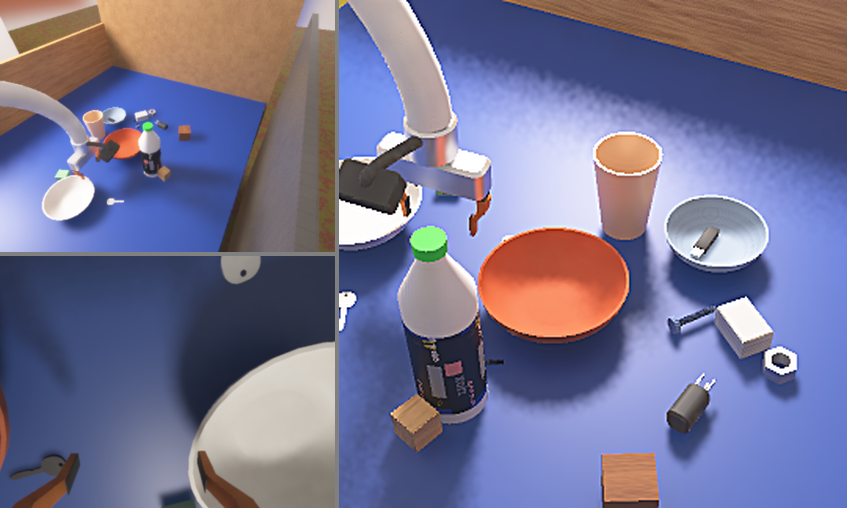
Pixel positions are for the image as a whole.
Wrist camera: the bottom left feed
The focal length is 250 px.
From where this photo was taken, how far away is the key seen at column 47, row 467 (mm)? Answer in JSON.

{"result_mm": 198}

How do the point at column 10, row 285 and the point at column 87, row 482 compare, which is closer to the camera? Answer in JSON.

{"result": "point at column 10, row 285"}

Need depth of the bowl seen at column 308, row 434 from the camera. Give it in mm. Answer in JSON.

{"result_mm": 212}

Given the point at column 115, row 337 and the point at column 133, row 494, return the one closer to the camera. Answer in JSON.

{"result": "point at column 115, row 337"}

